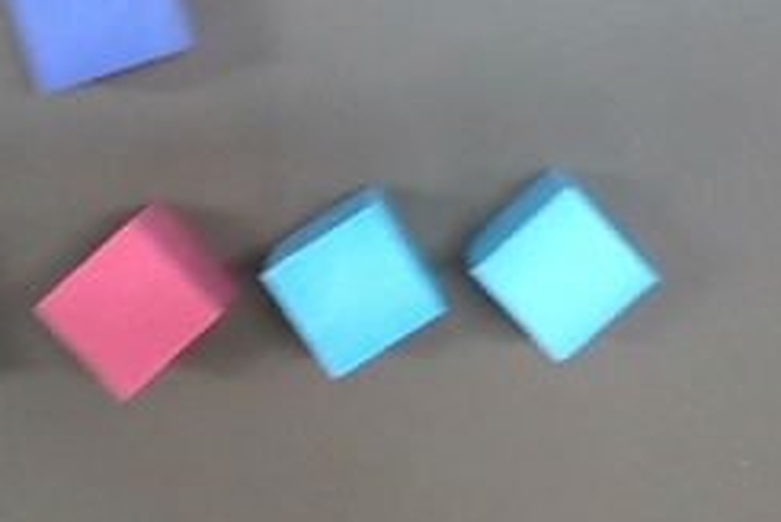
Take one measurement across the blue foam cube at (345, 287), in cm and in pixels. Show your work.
Actual size ~ 6.5 cm
Endpoints: (291, 321), (411, 247)
Size in pixels = sqrt((411 - 291)**2 + (321 - 247)**2) = 141 px
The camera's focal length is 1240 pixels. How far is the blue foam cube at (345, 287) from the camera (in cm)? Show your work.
Distance from the camera = focal length * actual size / size in pixels = 1240 * 6.5 / 141 = 57.2 cm
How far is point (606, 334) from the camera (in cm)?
63.3
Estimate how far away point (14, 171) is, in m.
0.615
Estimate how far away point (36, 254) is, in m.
0.622
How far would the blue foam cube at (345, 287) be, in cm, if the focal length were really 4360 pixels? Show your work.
Distance from the camera = focal length * actual size / size in pixels = 4360 * 6.5 / 141 = 201.0 cm
